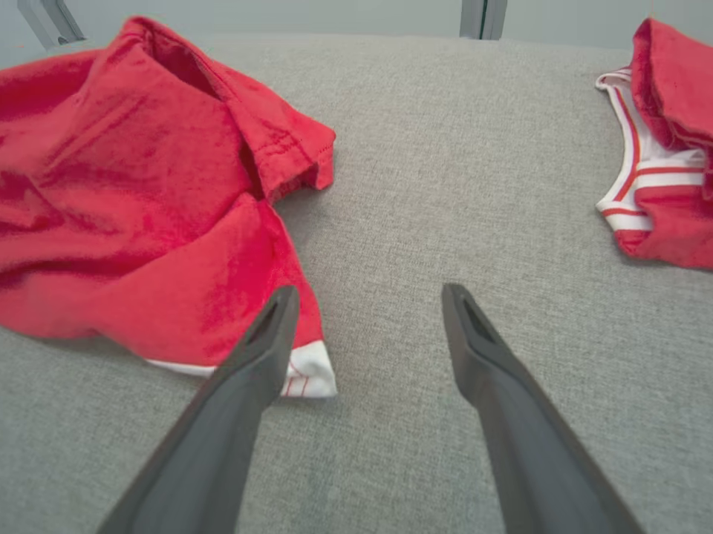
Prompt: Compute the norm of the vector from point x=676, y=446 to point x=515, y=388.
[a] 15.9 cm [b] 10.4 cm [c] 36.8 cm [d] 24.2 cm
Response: b

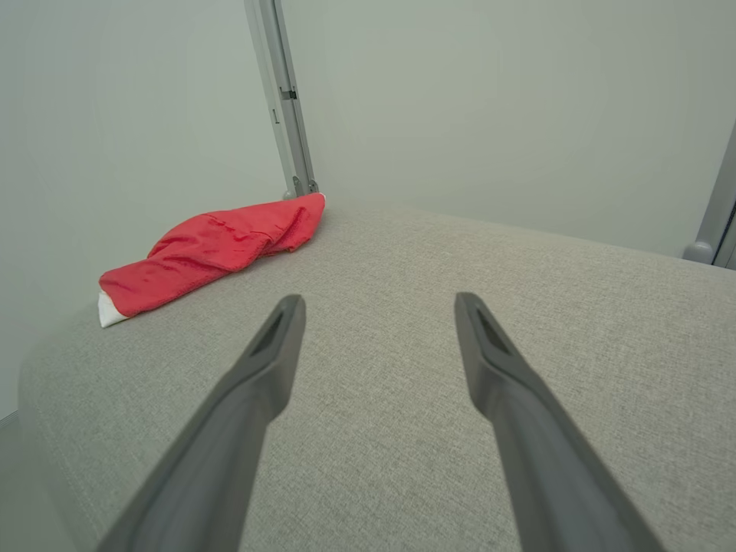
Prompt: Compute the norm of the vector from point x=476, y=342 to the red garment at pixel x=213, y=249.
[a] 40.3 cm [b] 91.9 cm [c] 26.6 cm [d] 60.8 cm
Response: a

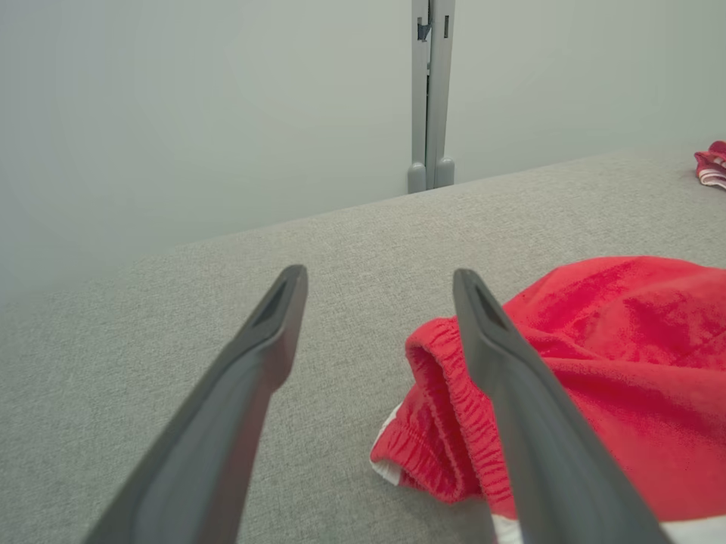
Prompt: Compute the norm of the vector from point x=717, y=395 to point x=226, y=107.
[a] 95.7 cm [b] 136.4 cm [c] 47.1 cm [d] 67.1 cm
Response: d

